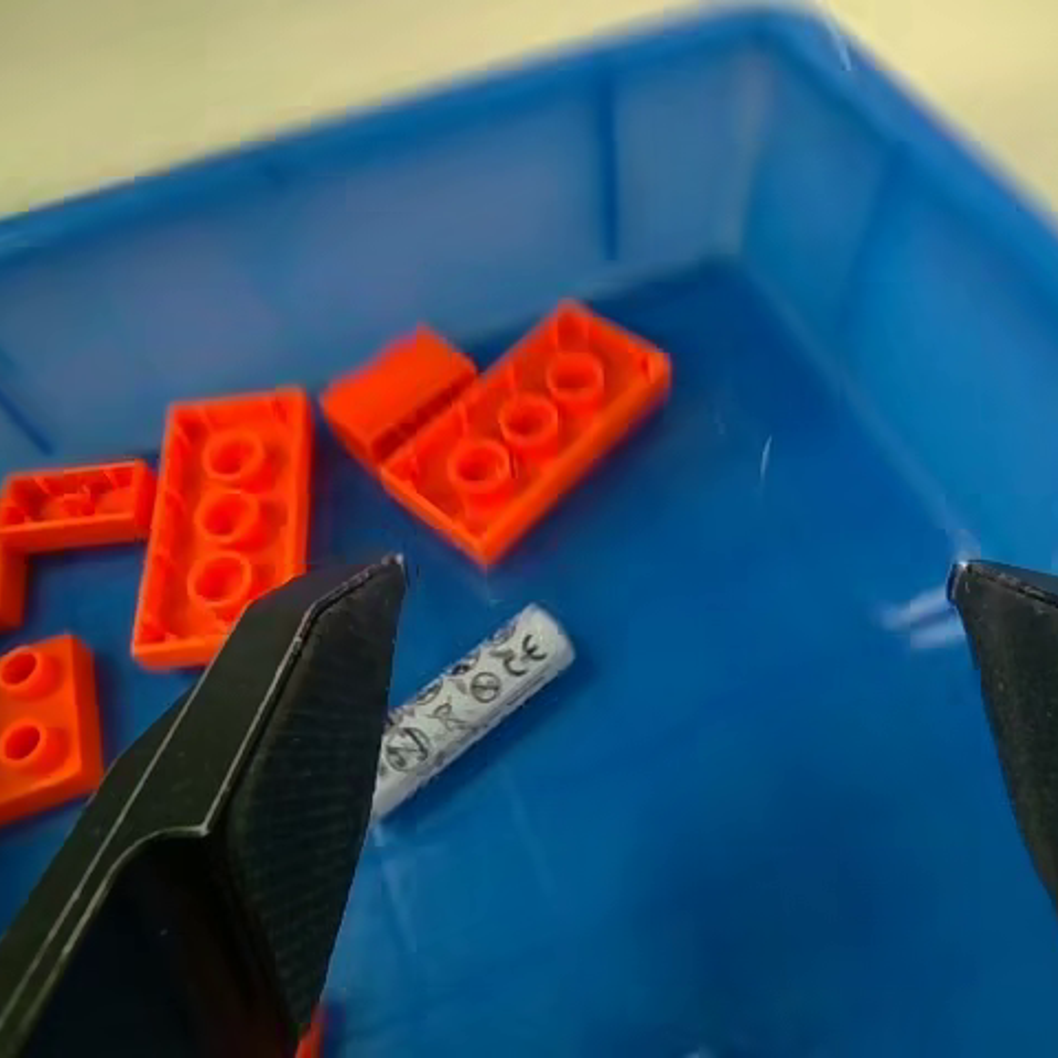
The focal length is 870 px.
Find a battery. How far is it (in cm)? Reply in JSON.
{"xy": [463, 706], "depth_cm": 15.9}
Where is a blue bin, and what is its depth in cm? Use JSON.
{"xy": [779, 179], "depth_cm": 19.6}
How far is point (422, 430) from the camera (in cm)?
19.1
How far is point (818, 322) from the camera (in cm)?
20.1
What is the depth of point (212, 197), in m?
0.171
